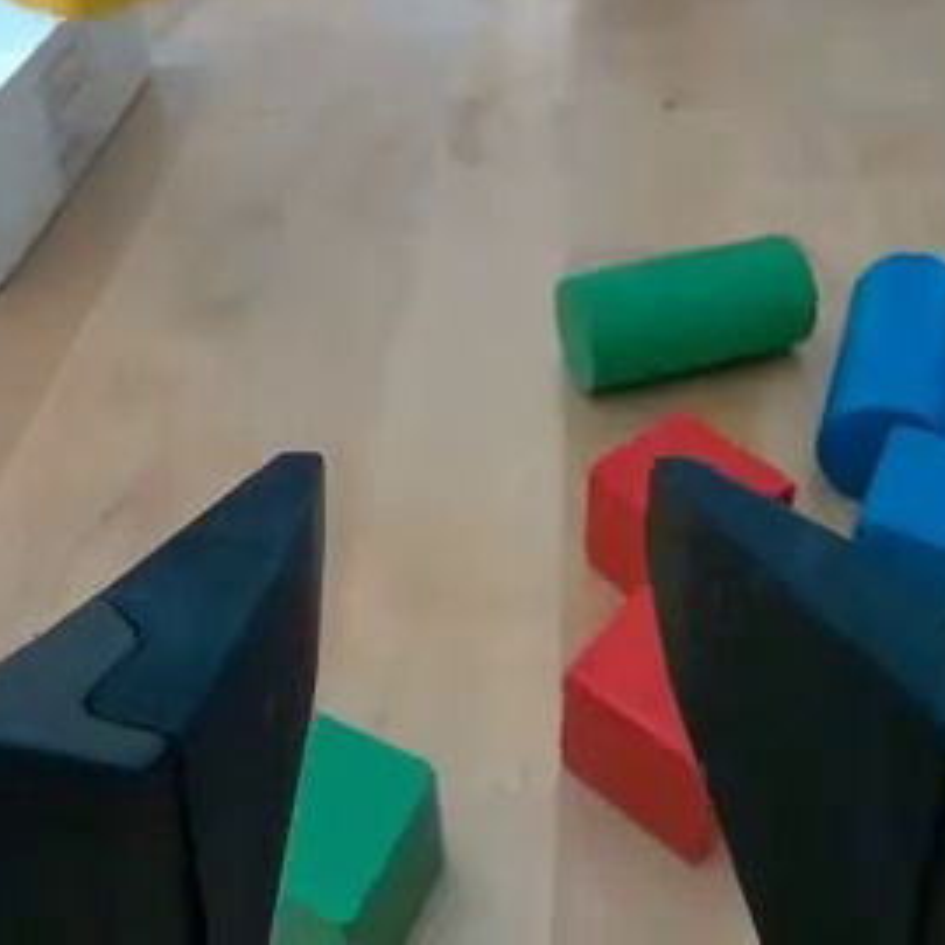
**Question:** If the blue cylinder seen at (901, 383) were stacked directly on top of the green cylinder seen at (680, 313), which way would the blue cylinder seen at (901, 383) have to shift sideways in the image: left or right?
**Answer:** left

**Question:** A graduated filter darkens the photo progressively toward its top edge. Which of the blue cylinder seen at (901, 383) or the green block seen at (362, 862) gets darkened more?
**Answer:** the blue cylinder

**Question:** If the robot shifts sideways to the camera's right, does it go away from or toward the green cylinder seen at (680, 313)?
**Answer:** toward

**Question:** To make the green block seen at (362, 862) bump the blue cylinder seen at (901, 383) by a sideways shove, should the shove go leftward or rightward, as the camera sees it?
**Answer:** rightward

